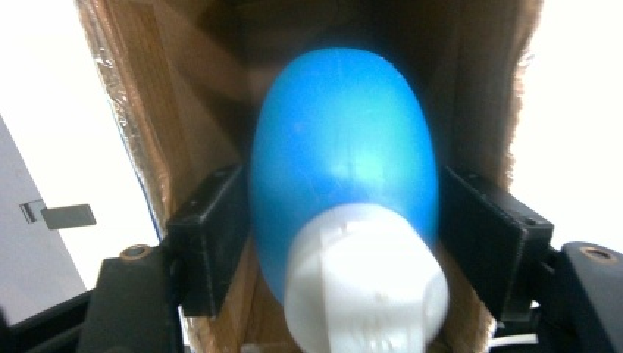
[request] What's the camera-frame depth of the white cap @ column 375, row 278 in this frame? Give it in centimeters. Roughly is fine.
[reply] 6 centimeters.
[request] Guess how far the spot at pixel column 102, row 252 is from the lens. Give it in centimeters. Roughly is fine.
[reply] 30 centimeters.
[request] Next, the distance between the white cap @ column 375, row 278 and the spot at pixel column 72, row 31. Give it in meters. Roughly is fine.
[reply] 0.28 meters.
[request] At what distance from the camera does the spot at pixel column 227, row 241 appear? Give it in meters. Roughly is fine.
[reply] 0.08 meters.
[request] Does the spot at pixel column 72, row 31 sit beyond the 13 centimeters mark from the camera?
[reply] Yep.
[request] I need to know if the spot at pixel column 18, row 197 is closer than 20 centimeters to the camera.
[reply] Nope.
